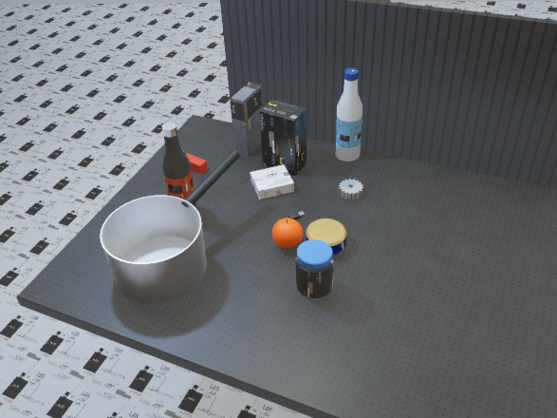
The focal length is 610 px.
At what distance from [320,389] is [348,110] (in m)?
0.67

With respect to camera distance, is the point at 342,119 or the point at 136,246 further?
the point at 342,119

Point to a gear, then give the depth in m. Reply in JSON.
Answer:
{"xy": [350, 189], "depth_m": 1.412}

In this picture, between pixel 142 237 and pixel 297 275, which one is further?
pixel 142 237

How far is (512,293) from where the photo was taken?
119.0cm

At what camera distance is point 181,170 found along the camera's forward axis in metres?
1.30

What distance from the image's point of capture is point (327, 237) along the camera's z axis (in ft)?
4.17

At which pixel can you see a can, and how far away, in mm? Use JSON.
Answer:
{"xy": [327, 234], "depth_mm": 1279}

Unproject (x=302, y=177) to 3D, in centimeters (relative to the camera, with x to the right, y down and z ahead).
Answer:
(5.7, -7.7, 148.6)

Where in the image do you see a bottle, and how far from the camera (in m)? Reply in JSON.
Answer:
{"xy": [176, 164], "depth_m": 1.289}

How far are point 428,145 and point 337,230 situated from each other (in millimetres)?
608

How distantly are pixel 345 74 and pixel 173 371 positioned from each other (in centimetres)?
123.0

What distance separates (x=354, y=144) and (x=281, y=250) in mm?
361

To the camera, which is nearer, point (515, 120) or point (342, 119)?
point (342, 119)

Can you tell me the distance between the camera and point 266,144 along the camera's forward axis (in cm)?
147.7

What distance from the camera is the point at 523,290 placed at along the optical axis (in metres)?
1.19

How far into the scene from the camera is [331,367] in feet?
3.52

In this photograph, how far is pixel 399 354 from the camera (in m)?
1.09

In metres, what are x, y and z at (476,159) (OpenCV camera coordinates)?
(0.549, -0.138, 1.729)

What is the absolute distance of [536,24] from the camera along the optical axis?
1.45 metres

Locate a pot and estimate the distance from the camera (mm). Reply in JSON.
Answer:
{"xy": [157, 240], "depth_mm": 1327}
